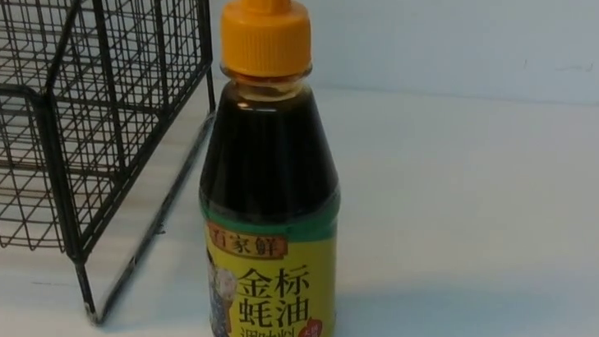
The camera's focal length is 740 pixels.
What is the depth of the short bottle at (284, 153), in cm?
30.1
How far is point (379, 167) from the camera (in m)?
0.52
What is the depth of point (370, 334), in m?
0.39
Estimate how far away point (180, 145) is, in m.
0.53
